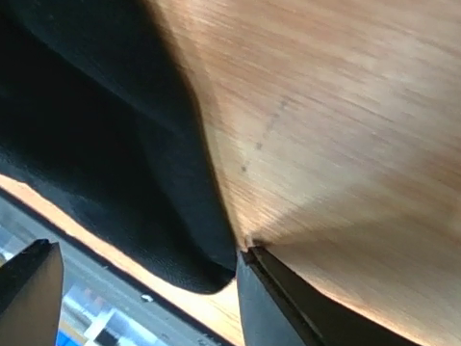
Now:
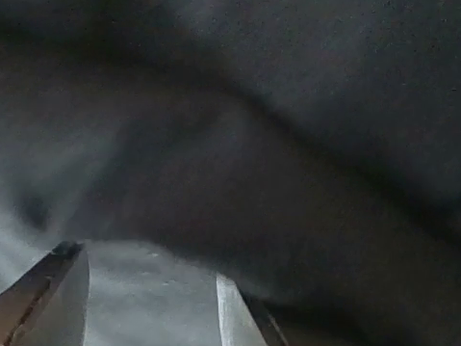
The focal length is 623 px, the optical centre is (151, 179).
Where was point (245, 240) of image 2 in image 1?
moved
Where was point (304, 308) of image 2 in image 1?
on the gripper
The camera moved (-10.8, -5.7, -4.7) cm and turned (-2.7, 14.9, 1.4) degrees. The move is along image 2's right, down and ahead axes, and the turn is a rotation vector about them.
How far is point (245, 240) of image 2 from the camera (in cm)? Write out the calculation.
In image 1: it moved, so can't triangulate
Depth ≈ 9.4 cm
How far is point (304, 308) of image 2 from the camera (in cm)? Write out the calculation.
In image 1: it moves with the camera, so can't triangulate
Depth ≈ 9.5 cm
